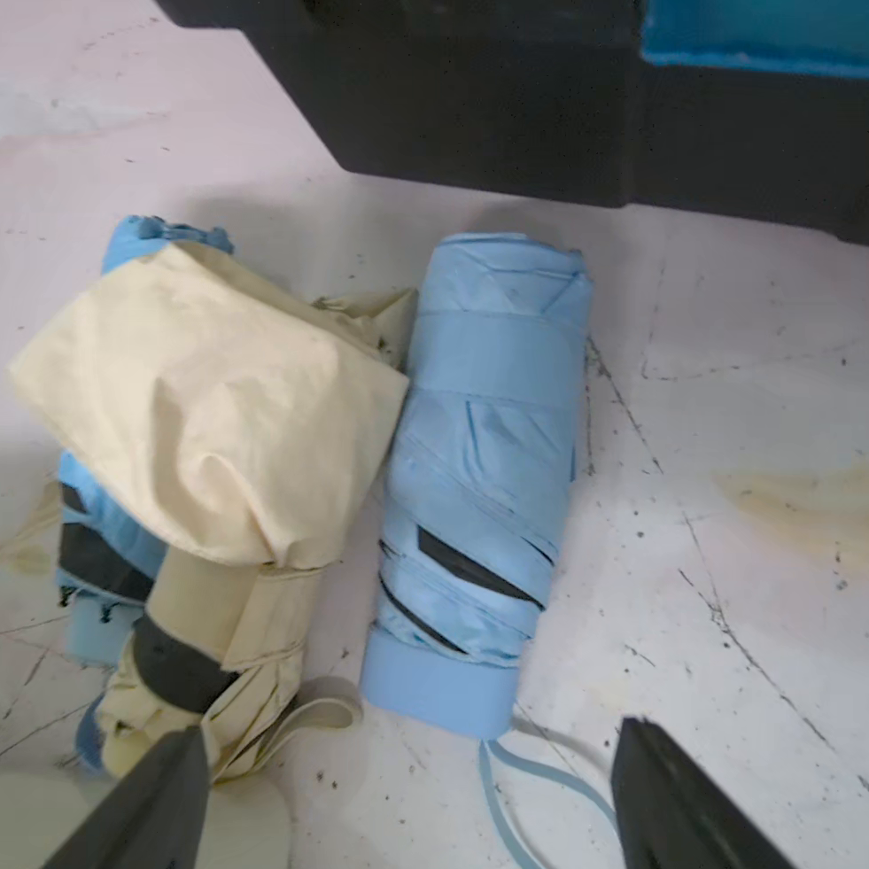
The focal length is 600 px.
The side offset from the fingertips to the beige-sleeved umbrella seen at (220, 397) works out to 0.052 m left.
The approach depth from the fingertips to the beige-sleeved umbrella seen at (220, 397) is about 0.086 m.
The up/down move of the end effector in its own frame that lines it up with the beige-sleeved umbrella seen at (220, 397) is 0.020 m up.
